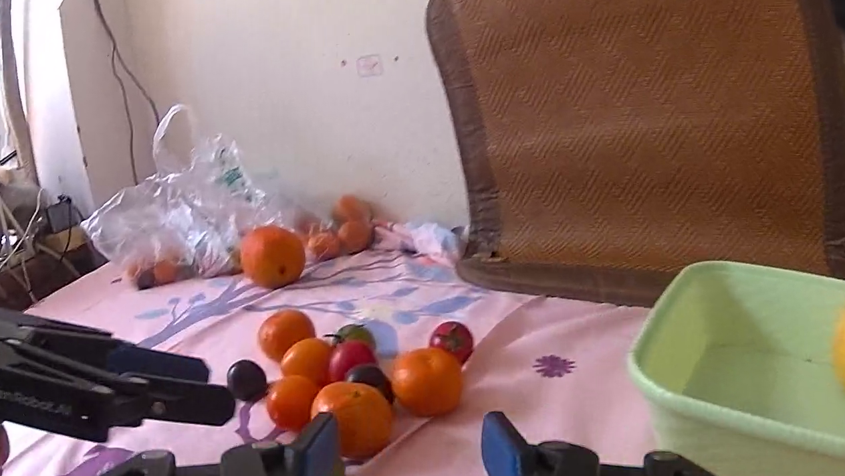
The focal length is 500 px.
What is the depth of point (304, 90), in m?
0.601
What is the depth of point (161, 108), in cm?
79.7
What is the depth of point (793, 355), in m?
0.242
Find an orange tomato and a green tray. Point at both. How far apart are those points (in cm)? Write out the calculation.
Orange tomato: pixel (428, 378), depth ~ 25.5 cm
Green tray: pixel (729, 363), depth ~ 25.5 cm
Gap across the image ~ 18.4 cm
Depth gap = 25.5 - 25.5 = 0.0 cm
Distance = sqrt(gap across the image**2 + depth gap**2) = sqrt(18.4**2 + 0.0**2) = 18.4 cm
